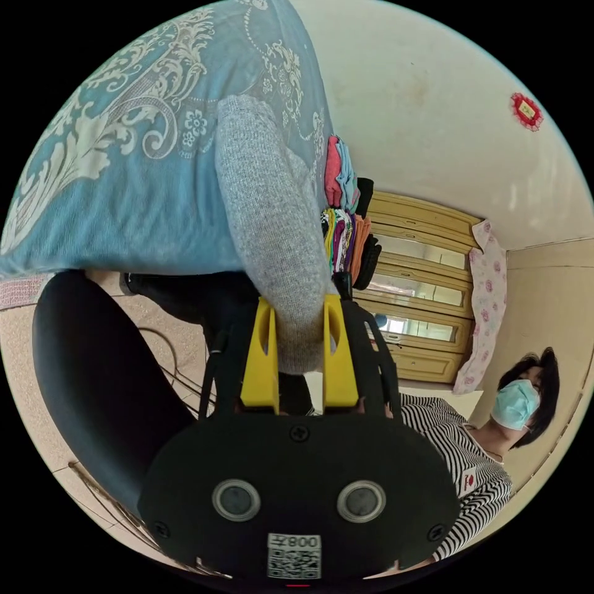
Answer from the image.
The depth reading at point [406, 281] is 1.53 m.
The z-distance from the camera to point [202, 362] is 0.93 m.
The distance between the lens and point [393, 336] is 1.60 m.
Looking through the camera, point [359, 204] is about 1.10 m away.
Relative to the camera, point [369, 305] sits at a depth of 1.66 m.
